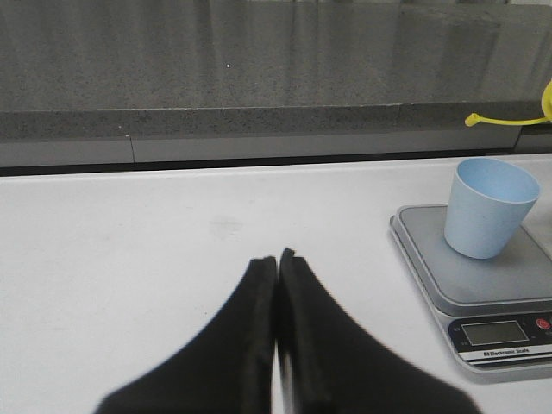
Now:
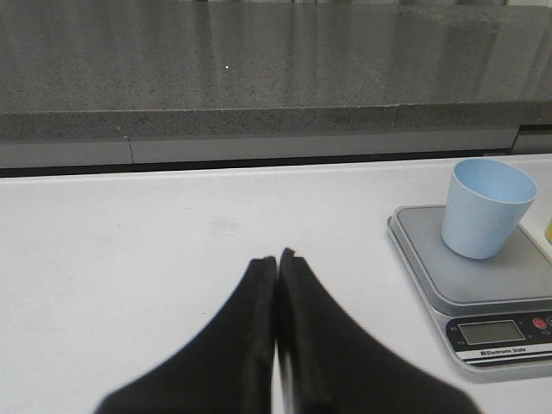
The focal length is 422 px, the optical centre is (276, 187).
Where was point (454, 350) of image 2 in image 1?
[457, 351]
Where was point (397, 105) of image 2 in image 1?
[399, 104]
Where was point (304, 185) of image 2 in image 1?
[306, 185]
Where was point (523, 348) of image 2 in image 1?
[527, 349]
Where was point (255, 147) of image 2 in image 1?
[257, 147]
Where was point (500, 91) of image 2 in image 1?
[503, 91]
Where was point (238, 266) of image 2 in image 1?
[239, 265]
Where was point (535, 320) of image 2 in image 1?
[538, 321]
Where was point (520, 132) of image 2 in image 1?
[522, 132]
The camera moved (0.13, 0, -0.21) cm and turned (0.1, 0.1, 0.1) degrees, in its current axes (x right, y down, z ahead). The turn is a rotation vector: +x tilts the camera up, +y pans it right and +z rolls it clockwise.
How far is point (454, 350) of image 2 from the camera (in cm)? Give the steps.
Same point in image 1: (457, 351)
Lens distortion: small
Corrected for the turn = (457, 351) rotated by (-0.1, -0.1, -0.1) degrees = (457, 351)
Disparity in x = 457 - 454 = 3 px, too small to triangulate
Depth ≈ 36.7 cm
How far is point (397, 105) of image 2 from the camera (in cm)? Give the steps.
Same point in image 1: (399, 104)
Lens distortion: small
Corrected for the turn = (399, 104) rotated by (-0.1, -0.1, -0.1) degrees = (398, 105)
Disparity in x = 398 - 397 = 1 px, too small to triangulate
Depth ≈ 59.5 cm
